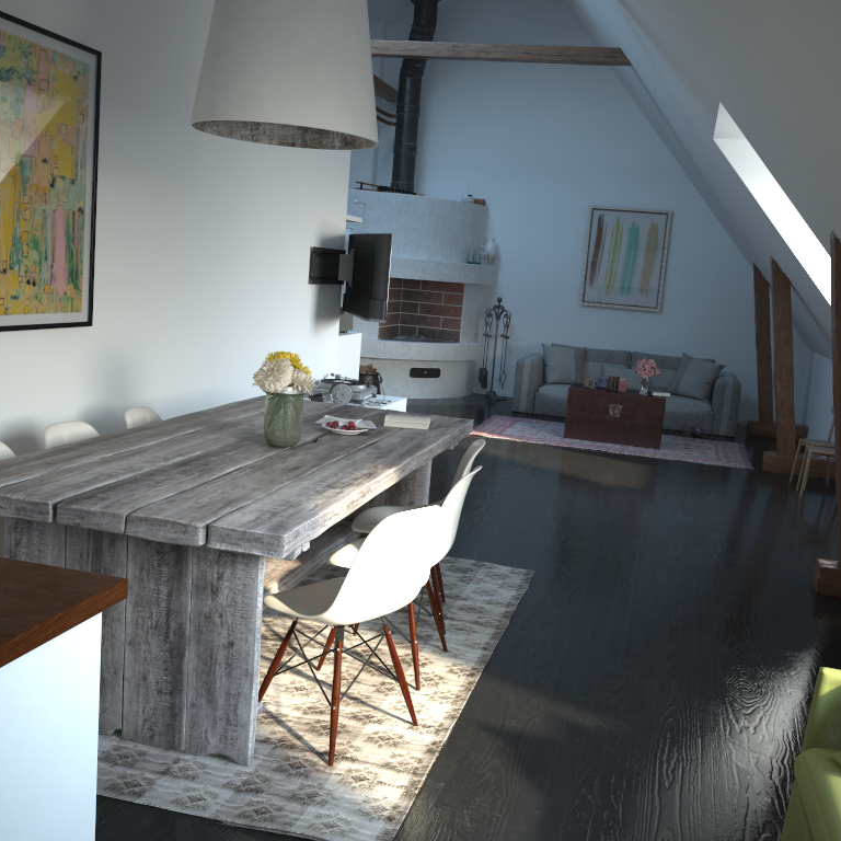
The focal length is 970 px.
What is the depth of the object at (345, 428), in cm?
418.2
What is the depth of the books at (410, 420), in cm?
453.5
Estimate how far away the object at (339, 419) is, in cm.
439.5
